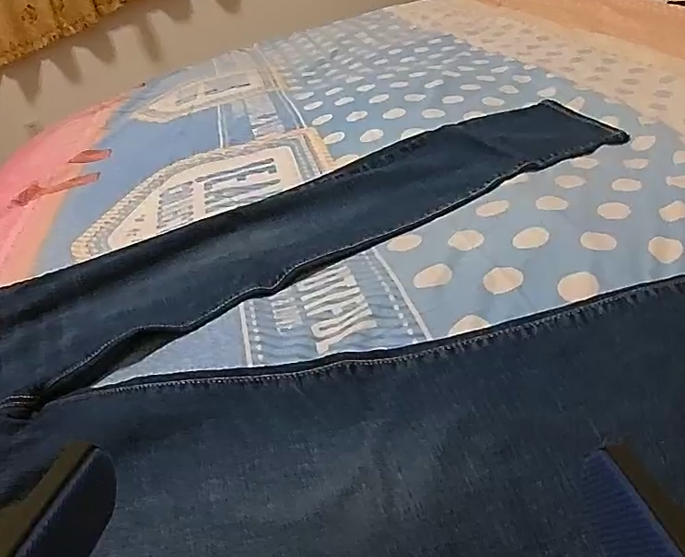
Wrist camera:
- From this vantage point, how far off is the surface at (x=544, y=110)?
- 636 millimeters.
- From this vantage point, how far off is the surface at (x=8, y=64)?
- 1847 millimeters.
- From this vantage point, how far off is the surface at (x=492, y=368)?
- 322 millimeters.
- From this vantage point, how far off is the surface at (x=125, y=313)?
- 474 millimeters.
- From this vantage point, how far off is the surface at (x=107, y=400)?
- 355 millimeters.
- From this vantage point, how far off is the surface at (x=34, y=29)?
- 1765 millimeters.
- What is the depth value of the surface at (x=422, y=554)?
- 248 millimeters.
- The surface at (x=125, y=313) to the surface at (x=422, y=554), how far?
- 337 millimeters.
